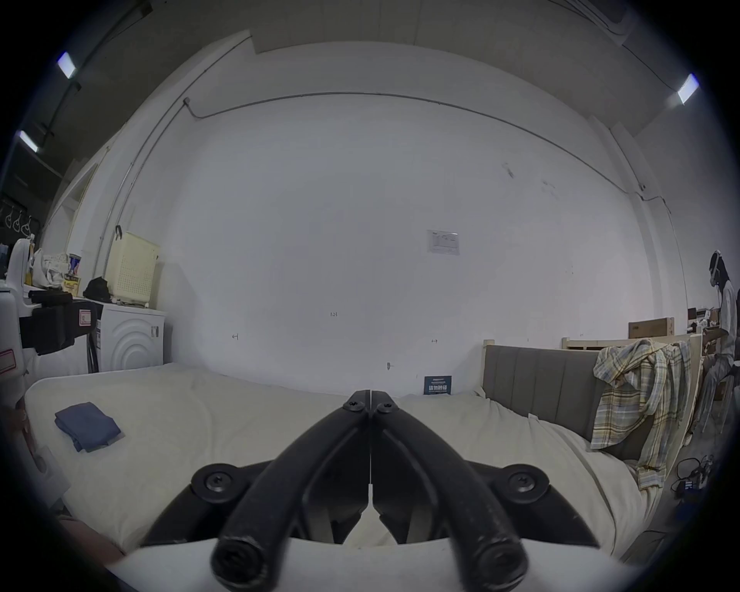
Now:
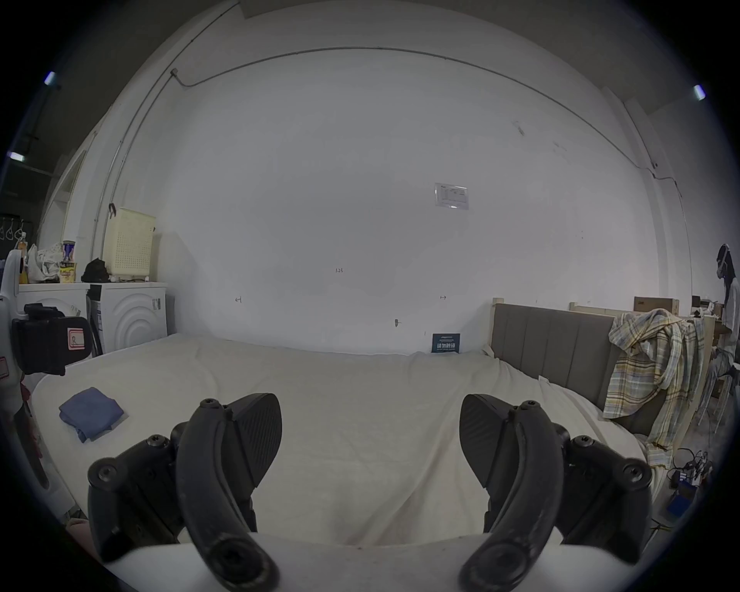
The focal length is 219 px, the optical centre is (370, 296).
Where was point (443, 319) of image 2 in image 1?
[434, 362]
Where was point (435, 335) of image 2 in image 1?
[427, 378]
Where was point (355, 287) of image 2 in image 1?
[348, 331]
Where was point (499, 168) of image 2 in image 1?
[489, 211]
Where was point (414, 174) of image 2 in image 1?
[407, 221]
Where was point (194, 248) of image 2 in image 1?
[194, 281]
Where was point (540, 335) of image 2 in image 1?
[528, 374]
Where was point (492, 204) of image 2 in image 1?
[482, 247]
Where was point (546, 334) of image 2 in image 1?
[534, 373]
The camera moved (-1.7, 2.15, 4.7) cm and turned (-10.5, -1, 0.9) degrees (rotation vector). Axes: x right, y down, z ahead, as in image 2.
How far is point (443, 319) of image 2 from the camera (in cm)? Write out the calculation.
In image 1: (434, 362)
Lens distortion: small
With the camera's turn undone = (434, 362) rotated by (10.5, 1, -0.9) degrees = (436, 319)
Parallax in x = 436 - 443 = -7 px, too small to triangulate
Depth by eye ≈ 124.3 cm
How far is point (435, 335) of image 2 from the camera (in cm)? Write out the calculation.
In image 1: (427, 378)
Lens distortion: small
With the camera's turn undone = (427, 378) rotated by (10.5, 1, -0.9) degrees = (429, 334)
Parallax in x = 429 - 435 = -6 px, too small to triangulate
Depth by eye ≈ 124.3 cm
